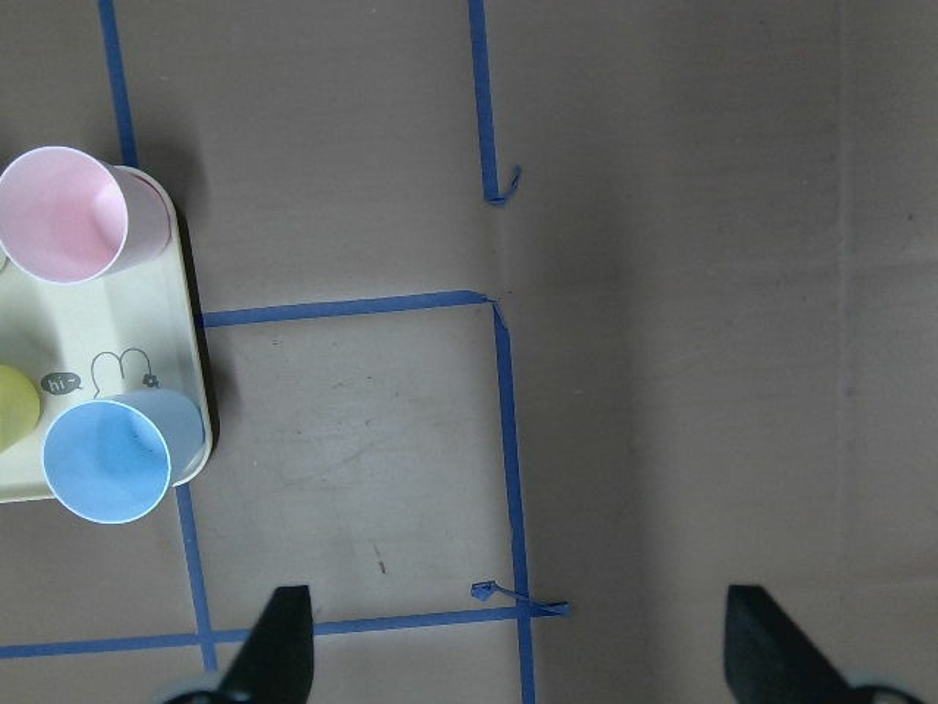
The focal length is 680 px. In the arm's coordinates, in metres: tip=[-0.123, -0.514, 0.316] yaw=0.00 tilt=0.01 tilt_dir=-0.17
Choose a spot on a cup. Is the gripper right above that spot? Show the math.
Cup: pixel (115, 451)
Spot straight below the gripper: (487, 383)
Offset right in the picture ~ -0.255 m
Offset up in the picture ~ -0.037 m
Picture right, in the arm's axes = (cos(yaw), sin(yaw)) = (cos(0.00), sin(0.00)) = (1.000, 0.000)
Picture up, in the arm's axes = (-sin(yaw), cos(yaw)) = (0.000, 1.000)
Move = offset right * picture right + offset up * picture up = -0.255 * (1.000, 0.000) + (-0.037) * (0.000, 1.000) = (-0.255, -0.037) m
Goal = tip + move = (-0.123, -0.514) + (-0.255, -0.037) = (-0.378, -0.551) m
Distance to move = sqrt((-0.255)**2 + (-0.037)**2) = 0.258 m
Lined up (within 0.02 m)? 0.258 >= 0.02, so no
